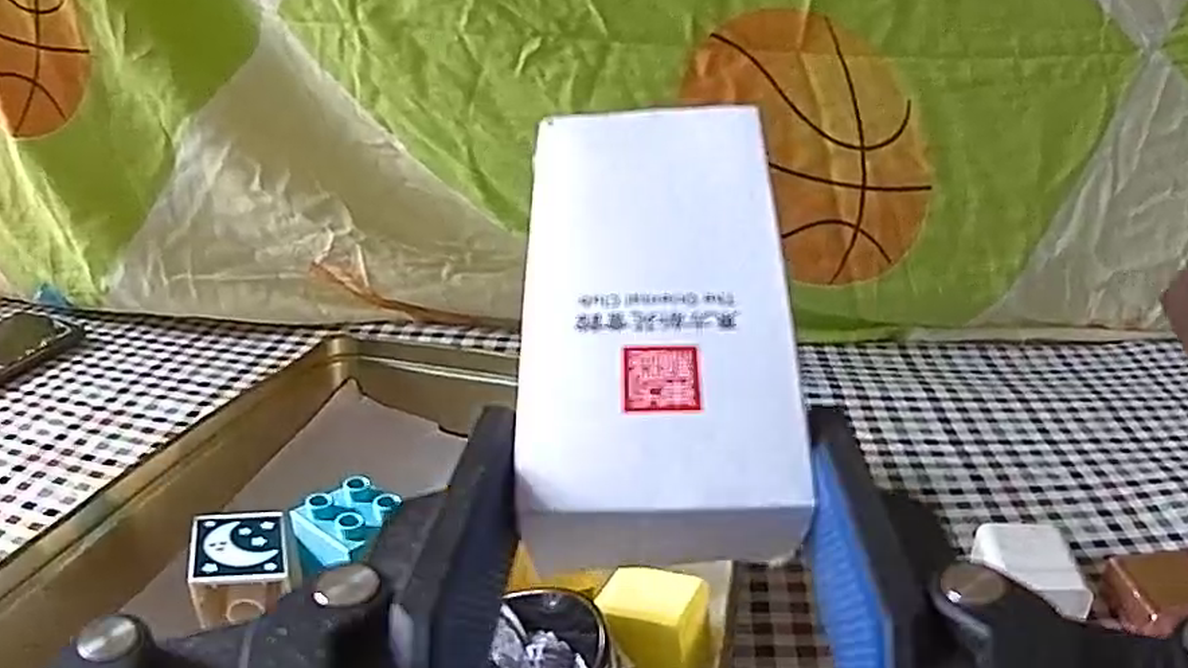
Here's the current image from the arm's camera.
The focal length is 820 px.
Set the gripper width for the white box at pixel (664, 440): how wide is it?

3.9 centimetres.

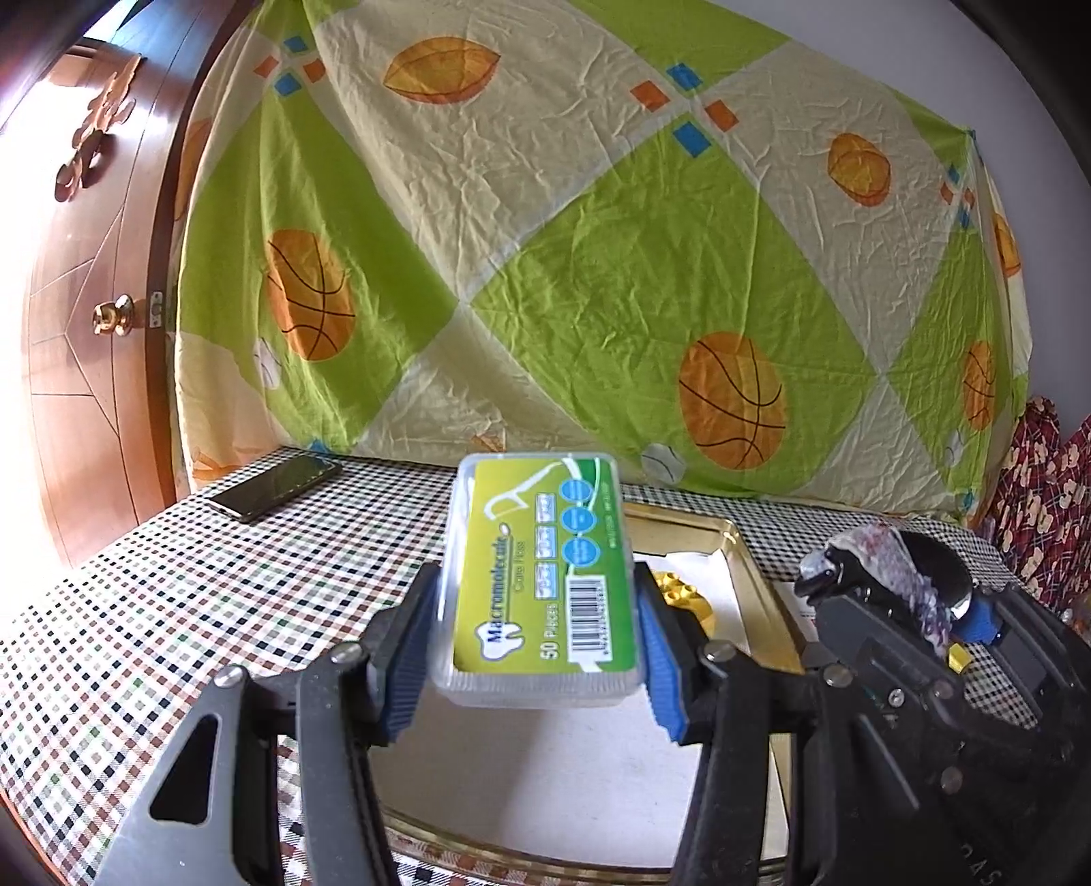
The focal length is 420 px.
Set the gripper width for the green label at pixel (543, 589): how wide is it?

4.3 centimetres.

